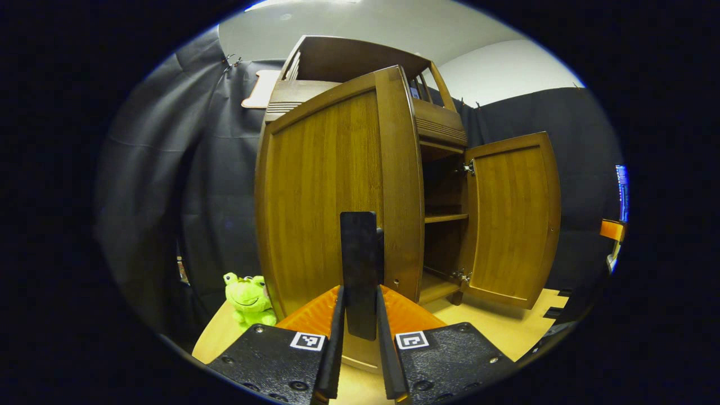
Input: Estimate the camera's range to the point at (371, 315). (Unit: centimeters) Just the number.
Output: 11.9
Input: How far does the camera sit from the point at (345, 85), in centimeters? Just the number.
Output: 17.0
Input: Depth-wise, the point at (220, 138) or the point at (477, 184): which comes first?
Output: point at (477, 184)
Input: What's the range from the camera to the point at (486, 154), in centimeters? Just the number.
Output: 36.7
